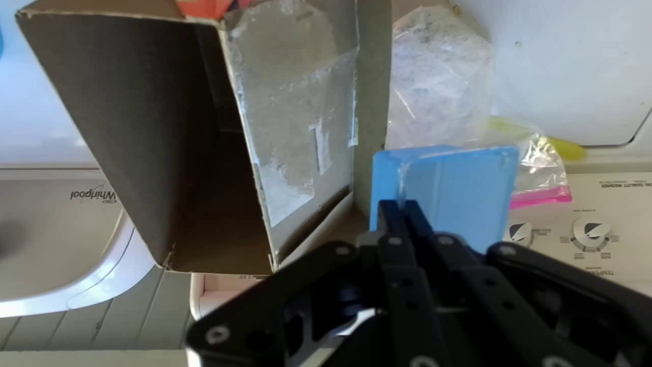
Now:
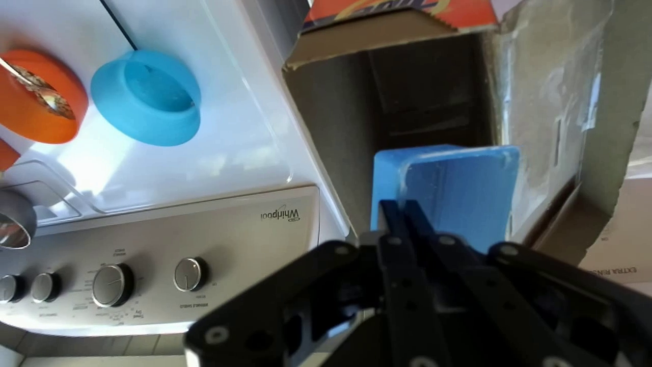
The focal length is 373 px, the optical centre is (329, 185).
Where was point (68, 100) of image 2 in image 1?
out of view
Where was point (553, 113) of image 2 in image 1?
[306, 121]
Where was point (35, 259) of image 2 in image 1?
out of view
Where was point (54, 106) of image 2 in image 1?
out of view
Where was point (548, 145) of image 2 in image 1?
[305, 149]
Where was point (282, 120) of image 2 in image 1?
hidden
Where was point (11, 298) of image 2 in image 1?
out of view
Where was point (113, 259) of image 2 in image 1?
out of view
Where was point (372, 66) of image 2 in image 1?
[204, 57]
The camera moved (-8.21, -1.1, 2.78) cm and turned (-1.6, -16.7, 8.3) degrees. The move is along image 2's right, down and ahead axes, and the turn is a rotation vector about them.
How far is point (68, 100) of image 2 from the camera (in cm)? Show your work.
Same point in image 1: out of view, so can't triangulate
Estimated depth ≈ 43.6 cm
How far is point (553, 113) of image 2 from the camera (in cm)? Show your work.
Same point in image 1: (306, 121)
Lens distortion: small
With the camera's turn undone = (306, 121) rotated by (1.6, 16.7, -8.3) degrees = (406, 105)
Parallax in x = 406 − 553 = -147 px
Pixels from centre = 406 − 329 = 77 px
Depth = (focal length × move right − pixels from centre × move ahead) ÷ parallax = (373 × (-8.21) − 77 × 2.78) ÷ (-147) = (-3062.33 − 214.06) ÷ (-147) = -3276.39 ÷ (-147) = 22.3 cm
